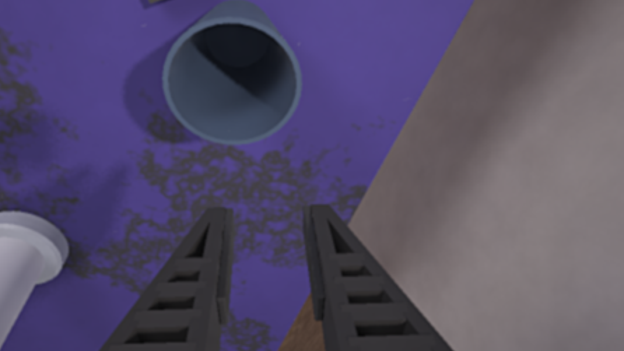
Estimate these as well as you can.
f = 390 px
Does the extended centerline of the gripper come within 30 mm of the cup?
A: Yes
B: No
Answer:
B: No
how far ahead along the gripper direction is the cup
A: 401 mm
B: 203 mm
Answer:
B: 203 mm
